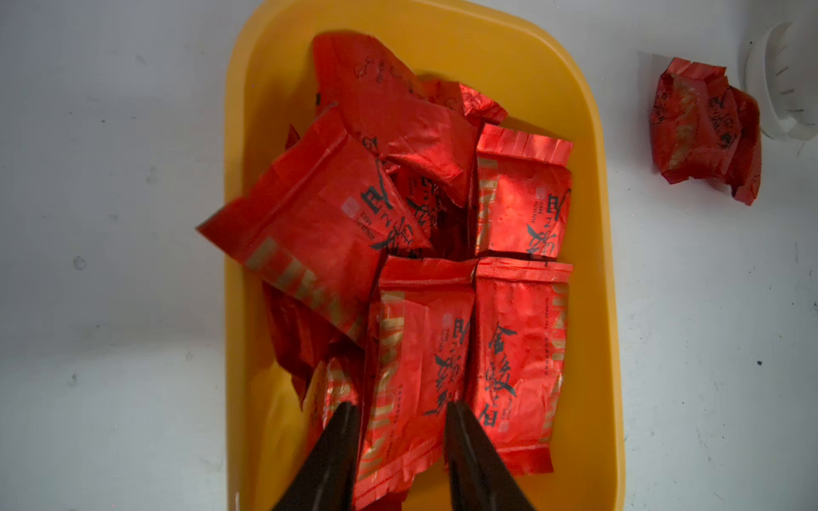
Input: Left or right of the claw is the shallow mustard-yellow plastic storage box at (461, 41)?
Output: Right
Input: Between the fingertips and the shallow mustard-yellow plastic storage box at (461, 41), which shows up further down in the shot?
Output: The fingertips
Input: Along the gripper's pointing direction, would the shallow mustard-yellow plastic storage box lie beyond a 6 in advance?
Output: No
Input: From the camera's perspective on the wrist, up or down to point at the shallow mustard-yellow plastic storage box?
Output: Up
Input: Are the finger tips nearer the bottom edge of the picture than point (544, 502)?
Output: No
